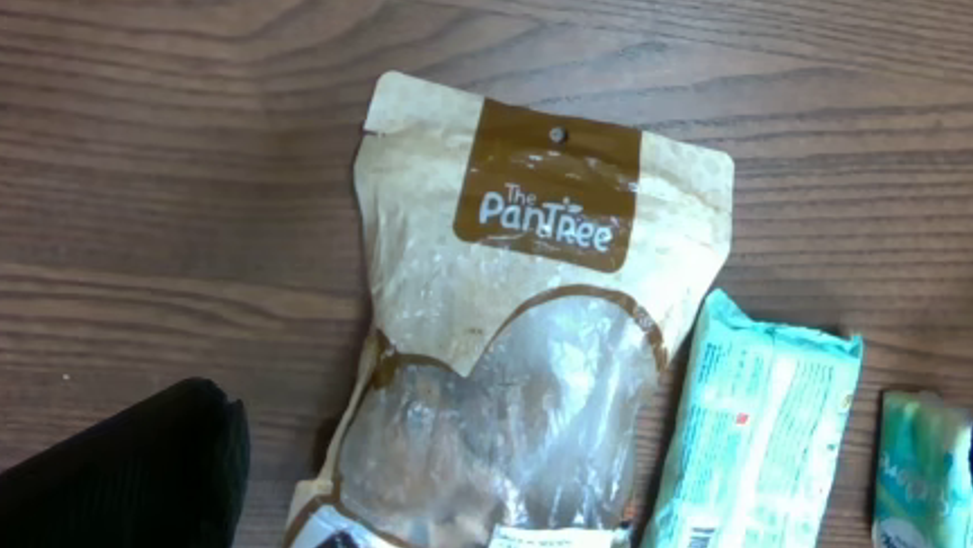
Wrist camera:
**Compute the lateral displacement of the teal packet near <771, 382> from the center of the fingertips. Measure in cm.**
7.7 cm right

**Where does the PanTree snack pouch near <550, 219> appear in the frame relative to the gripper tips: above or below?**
Above

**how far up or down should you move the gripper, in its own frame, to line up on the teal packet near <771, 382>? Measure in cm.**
14.2 cm down

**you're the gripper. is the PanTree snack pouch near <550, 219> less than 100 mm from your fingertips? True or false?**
False

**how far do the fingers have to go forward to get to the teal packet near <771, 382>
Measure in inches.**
Roughly 6.4 in

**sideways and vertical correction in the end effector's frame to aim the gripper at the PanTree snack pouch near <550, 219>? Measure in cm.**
1.4 cm left, then 7.3 cm down

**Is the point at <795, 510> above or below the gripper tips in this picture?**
Below

